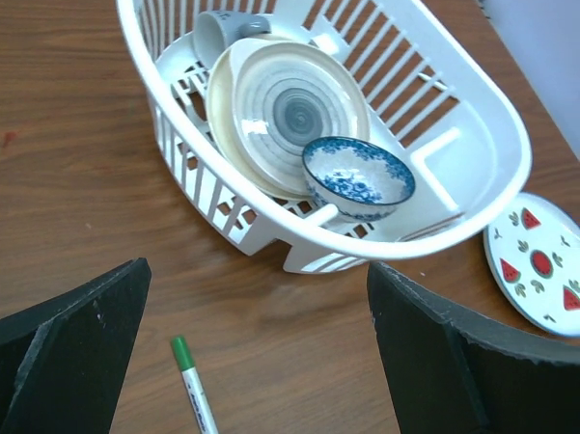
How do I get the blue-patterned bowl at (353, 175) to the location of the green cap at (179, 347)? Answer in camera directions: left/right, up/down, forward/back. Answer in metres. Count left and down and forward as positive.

[0.178, 0.167, -0.091]

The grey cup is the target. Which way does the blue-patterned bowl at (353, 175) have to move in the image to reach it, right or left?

left

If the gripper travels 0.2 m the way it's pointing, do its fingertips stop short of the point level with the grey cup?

yes

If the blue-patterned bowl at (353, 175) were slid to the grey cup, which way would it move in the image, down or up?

up

